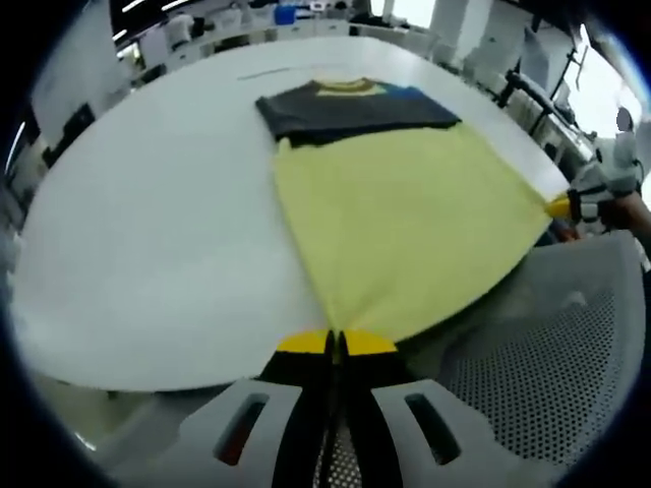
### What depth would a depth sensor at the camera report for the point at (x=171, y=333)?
0.131 m

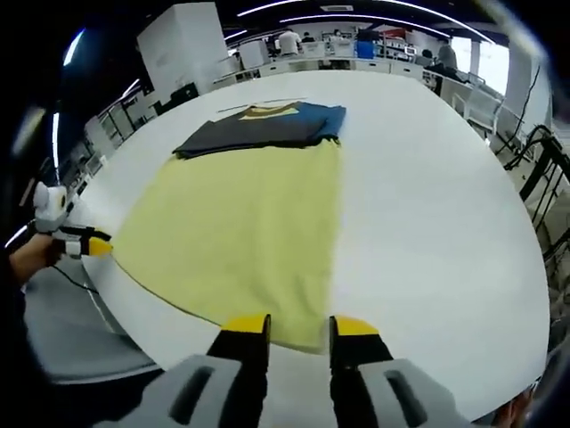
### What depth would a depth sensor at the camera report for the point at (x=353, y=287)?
0.127 m

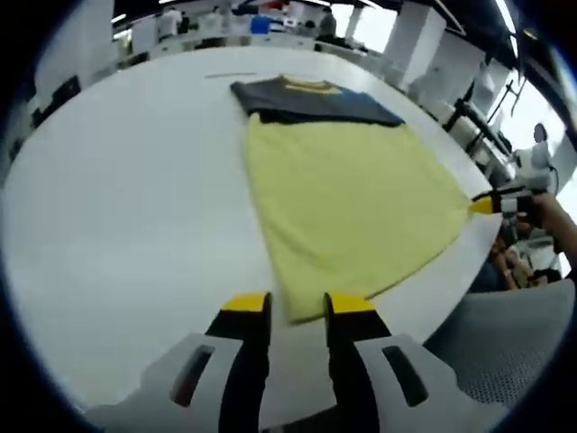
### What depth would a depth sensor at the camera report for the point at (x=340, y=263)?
0.143 m

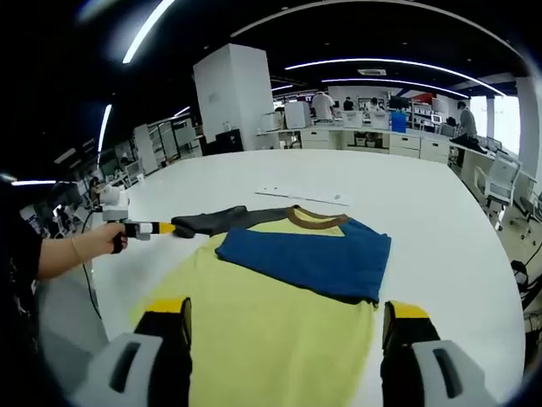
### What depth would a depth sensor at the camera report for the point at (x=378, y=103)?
4.295 m

